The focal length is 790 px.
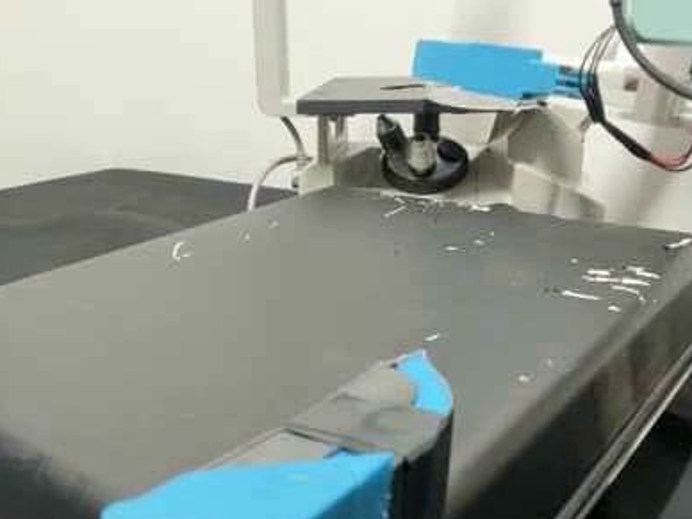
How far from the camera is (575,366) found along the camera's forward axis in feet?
0.90

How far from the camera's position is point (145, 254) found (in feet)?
1.28

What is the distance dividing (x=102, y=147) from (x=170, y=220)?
1.168 feet

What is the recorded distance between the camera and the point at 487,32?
817 millimetres

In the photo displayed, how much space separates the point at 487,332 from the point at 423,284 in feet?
0.18

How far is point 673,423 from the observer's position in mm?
420

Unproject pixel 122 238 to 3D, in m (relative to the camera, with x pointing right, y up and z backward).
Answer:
(-0.223, 0.021, -0.786)

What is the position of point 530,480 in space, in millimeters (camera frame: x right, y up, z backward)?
(55, -66, -240)

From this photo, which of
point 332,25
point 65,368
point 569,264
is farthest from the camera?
point 332,25

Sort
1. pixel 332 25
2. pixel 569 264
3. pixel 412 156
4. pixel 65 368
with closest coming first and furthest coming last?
pixel 65 368, pixel 569 264, pixel 412 156, pixel 332 25

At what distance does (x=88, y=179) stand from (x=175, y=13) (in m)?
0.25

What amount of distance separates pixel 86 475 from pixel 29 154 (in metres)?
0.97

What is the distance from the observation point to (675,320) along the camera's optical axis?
13.90 inches

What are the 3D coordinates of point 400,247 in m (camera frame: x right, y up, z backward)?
(0.027, 0.006, -0.399)

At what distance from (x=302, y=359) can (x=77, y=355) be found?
0.08m

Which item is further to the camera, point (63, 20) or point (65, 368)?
point (63, 20)

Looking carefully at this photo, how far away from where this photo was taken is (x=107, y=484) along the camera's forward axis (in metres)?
0.20

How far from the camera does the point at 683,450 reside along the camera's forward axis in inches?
15.61

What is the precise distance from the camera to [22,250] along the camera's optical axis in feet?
2.45

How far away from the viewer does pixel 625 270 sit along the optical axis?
36.3 centimetres

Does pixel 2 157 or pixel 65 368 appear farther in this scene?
pixel 2 157

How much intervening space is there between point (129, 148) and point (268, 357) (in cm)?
91.4

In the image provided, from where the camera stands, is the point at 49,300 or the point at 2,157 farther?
the point at 2,157
